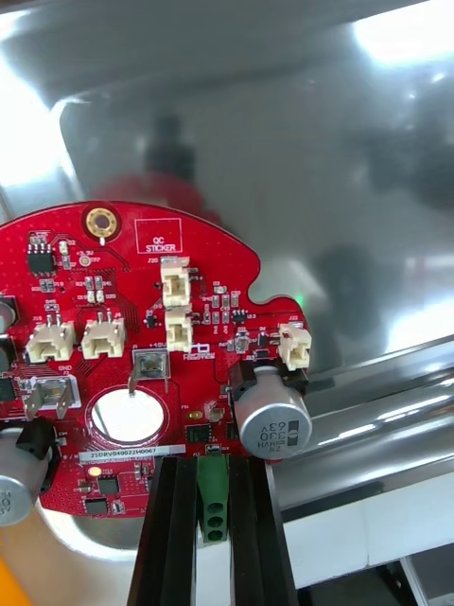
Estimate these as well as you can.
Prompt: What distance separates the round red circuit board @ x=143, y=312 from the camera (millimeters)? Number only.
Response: 95

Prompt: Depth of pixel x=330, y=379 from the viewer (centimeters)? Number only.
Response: 19.0

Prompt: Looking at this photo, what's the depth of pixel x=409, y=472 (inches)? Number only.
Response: 7.1

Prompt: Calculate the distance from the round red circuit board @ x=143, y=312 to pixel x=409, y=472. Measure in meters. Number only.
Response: 0.163

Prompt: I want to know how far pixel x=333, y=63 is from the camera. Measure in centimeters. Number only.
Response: 14.0

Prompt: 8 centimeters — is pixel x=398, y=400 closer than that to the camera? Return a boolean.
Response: false

